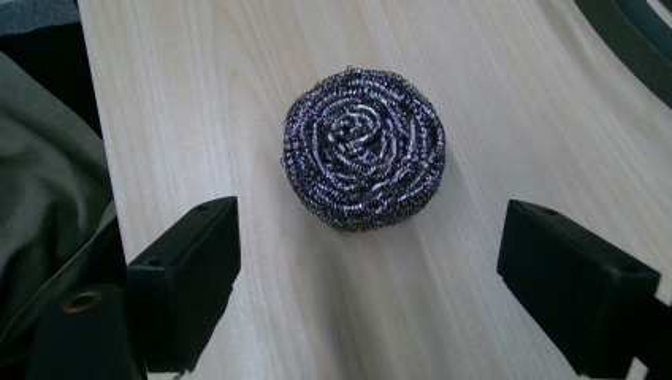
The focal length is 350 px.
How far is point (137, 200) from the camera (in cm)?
15.4
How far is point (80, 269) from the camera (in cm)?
23.6
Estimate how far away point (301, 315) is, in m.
0.140
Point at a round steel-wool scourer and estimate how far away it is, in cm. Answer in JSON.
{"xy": [365, 152], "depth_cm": 11.2}
